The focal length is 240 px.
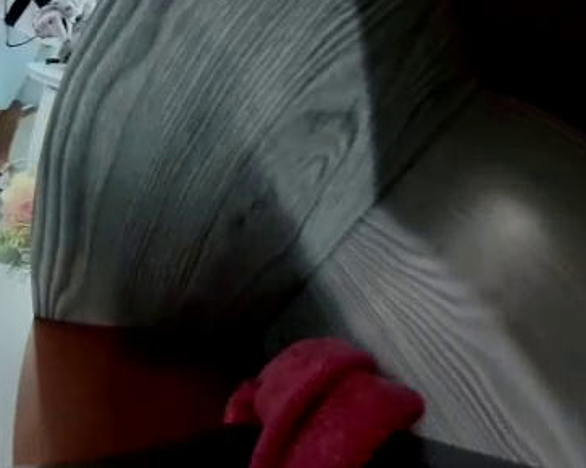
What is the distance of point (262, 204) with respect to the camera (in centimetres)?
10.2

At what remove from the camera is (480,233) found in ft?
0.28

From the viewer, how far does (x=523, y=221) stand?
7.4 cm

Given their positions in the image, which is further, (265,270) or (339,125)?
(265,270)

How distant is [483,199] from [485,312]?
0.05 m

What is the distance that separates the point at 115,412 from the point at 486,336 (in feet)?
0.50

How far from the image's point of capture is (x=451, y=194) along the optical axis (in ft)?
0.33

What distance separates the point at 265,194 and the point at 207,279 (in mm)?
49

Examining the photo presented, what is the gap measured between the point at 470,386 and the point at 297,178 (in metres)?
0.11

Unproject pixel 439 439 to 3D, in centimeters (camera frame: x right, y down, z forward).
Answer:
(5.7, 7.5, 6.2)

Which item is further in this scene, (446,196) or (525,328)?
(446,196)

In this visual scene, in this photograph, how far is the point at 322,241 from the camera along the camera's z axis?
13.0cm

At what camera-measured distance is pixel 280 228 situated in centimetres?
11.3

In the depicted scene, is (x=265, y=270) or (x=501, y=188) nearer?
(x=501, y=188)

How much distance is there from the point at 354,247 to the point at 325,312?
0.127ft

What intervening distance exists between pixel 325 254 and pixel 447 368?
8.5 cm

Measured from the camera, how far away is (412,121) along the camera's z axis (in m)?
0.11

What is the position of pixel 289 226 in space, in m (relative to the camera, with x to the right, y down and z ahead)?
(-0.002, -0.003, 0.115)

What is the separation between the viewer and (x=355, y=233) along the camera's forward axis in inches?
5.24

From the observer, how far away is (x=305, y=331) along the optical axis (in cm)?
13.2

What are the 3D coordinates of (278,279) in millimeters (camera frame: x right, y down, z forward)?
(-8, 25, 133)
